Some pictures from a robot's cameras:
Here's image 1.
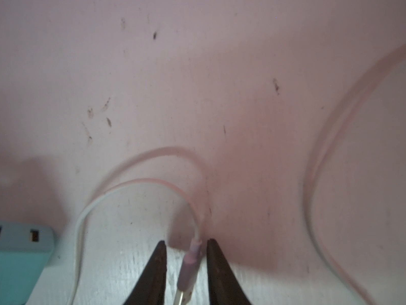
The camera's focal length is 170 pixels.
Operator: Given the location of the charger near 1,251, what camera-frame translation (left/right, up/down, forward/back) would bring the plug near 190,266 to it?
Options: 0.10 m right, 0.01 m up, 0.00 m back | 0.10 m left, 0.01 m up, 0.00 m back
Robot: 0.10 m left, 0.01 m up, 0.00 m back
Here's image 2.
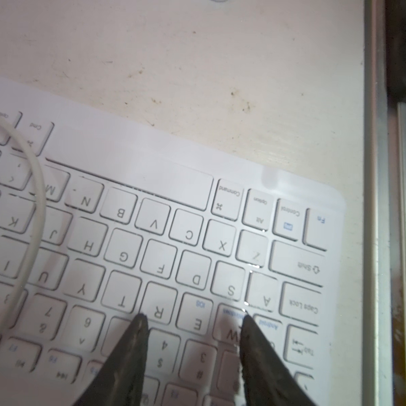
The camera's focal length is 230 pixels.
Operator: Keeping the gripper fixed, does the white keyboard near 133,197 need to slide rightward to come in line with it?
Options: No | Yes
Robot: Yes
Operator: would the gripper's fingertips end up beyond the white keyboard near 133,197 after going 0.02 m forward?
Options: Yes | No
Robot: No
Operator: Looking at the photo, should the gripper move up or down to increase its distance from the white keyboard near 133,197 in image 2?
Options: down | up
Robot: down
